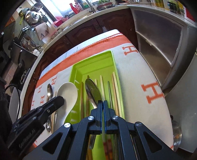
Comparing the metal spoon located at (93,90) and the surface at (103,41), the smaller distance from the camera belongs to the metal spoon located at (93,90).
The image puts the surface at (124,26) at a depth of 0.615 m.
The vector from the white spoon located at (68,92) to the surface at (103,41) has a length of 0.269 m.
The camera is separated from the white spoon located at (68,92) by 0.128 m.
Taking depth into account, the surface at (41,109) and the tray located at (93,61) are 0.165 m apart.
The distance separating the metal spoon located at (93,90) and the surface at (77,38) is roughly 0.795 m.
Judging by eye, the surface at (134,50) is 0.203 m from the camera.
